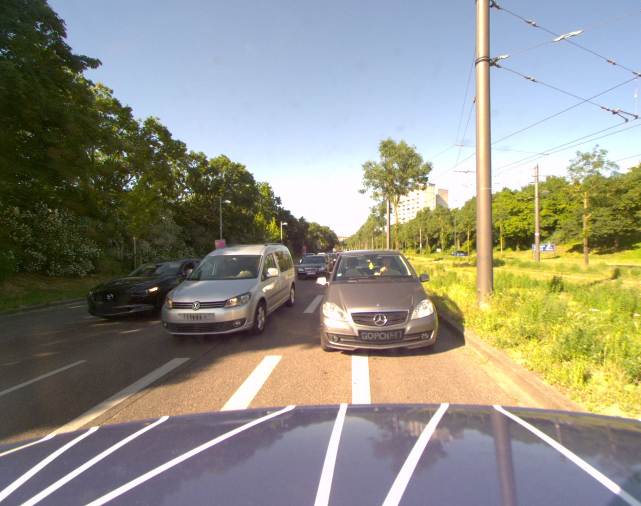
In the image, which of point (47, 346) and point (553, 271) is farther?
point (553, 271)

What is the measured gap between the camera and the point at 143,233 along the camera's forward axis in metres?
19.3

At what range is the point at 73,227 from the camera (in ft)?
57.1

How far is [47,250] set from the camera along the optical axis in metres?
15.2

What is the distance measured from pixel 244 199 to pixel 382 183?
17.0 metres

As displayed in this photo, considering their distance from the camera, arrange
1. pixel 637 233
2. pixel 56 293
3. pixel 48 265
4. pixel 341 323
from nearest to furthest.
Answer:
1. pixel 341 323
2. pixel 56 293
3. pixel 48 265
4. pixel 637 233

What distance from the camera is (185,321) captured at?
5.21m

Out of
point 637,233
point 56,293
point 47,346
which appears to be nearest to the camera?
point 47,346

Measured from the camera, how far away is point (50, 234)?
15.8 metres

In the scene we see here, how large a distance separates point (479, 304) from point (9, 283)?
56.7ft

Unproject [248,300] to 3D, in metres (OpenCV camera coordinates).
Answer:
(-1.29, 0.88, 5.60)

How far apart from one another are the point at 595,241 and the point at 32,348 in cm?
4431

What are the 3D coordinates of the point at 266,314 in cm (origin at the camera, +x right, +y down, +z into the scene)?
(-110, 131, 643)

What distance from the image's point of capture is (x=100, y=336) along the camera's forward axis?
6.94 metres

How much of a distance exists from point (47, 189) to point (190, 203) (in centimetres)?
1963

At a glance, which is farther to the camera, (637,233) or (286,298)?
(637,233)

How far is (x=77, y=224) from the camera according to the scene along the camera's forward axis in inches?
716

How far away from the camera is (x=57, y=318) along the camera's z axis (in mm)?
9449

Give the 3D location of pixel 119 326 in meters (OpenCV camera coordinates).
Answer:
(-4.94, 1.84, 7.87)

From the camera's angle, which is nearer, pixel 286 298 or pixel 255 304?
pixel 255 304

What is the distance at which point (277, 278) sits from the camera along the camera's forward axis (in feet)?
24.2

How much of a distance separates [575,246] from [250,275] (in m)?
48.2

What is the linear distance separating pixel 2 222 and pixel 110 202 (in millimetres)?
6940
